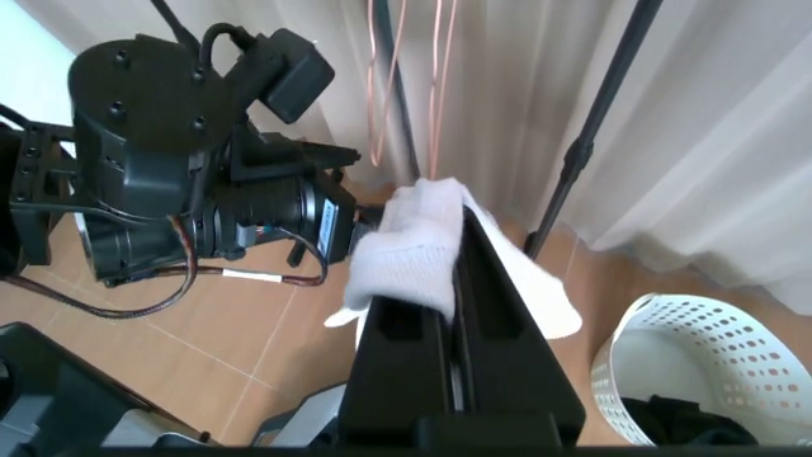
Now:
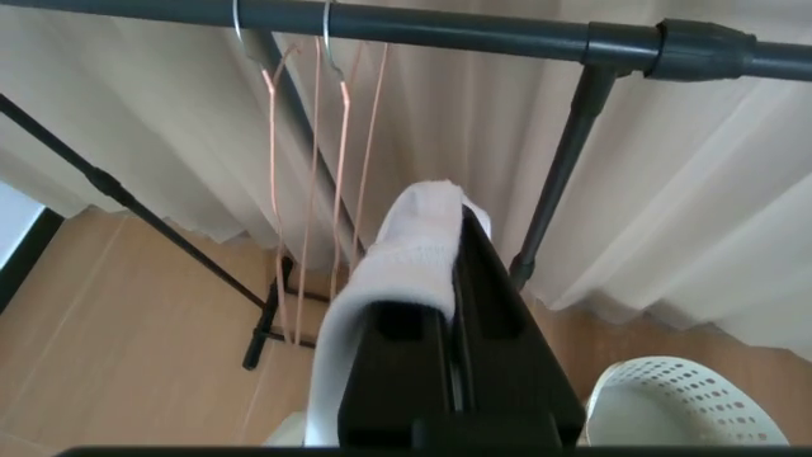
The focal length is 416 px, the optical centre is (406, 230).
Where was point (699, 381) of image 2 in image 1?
[736, 329]
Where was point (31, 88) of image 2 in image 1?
out of view
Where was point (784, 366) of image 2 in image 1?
out of view
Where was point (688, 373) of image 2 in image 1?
[725, 320]
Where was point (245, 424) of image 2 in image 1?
[284, 315]
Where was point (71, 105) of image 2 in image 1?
out of view
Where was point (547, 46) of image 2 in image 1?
out of view
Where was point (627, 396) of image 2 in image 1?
[654, 341]
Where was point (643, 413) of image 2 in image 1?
[669, 360]
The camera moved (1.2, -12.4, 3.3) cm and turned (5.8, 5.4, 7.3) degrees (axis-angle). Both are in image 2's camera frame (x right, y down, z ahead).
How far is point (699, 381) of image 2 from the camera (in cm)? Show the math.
Same point in image 1: (736, 329)
Lens distortion: small
Corrected for the turn = (736, 329) rotated by (-5.8, -5.4, -7.3) degrees = (695, 327)
Parallax in y = 327 - 381 = -54 px
Pixels from centre = 327 - 230 = 97 px
Depth = (focal length * move down - pixels from centre * move ahead) / parallax = (416 * (-12.4) - 97 * 3.3) / (-54) = (-5158.4 - 320.1) / (-54) = -5478.5 / (-54) = 101.5 cm
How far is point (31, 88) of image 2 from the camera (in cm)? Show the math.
Same point in image 1: out of view, so can't triangulate
Depth ≈ 85.7 cm
